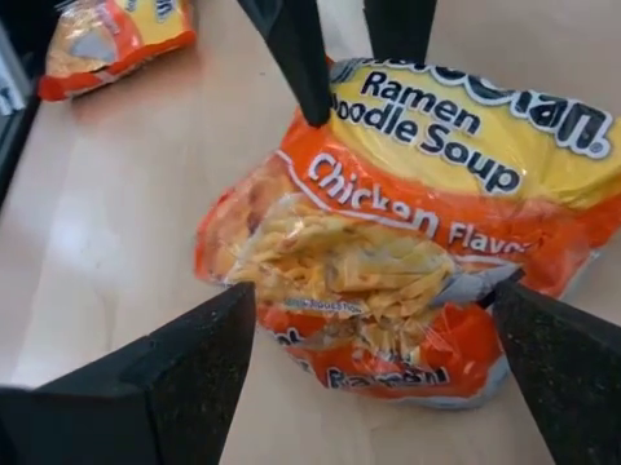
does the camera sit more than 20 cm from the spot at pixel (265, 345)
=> No
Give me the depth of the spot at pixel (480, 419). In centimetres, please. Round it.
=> Roughly 11 cm
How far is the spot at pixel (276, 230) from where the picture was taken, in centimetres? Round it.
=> Roughly 11 cm
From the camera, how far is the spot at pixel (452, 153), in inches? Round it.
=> Roughly 4 in
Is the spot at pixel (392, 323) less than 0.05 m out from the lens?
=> No
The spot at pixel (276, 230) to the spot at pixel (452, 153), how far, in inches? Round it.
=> Roughly 2 in
